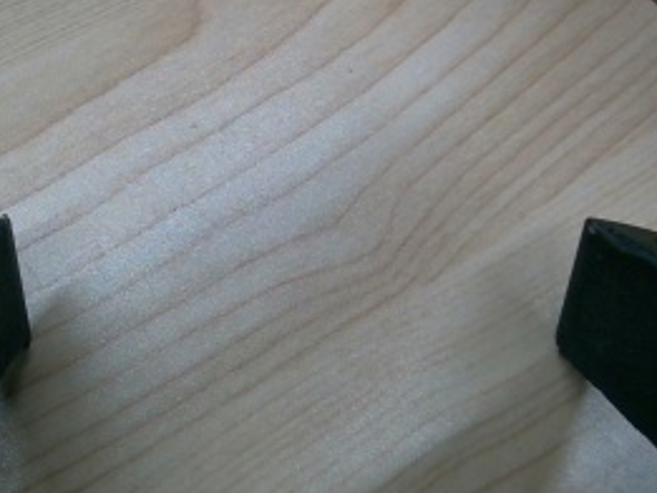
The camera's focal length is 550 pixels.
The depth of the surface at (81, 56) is 4.4 inches.
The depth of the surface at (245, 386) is 3.5 inches.
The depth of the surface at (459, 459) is 3.6 inches.
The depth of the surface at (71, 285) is 3.6 inches.
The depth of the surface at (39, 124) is 4.1 inches.
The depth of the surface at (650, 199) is 4.5 inches.
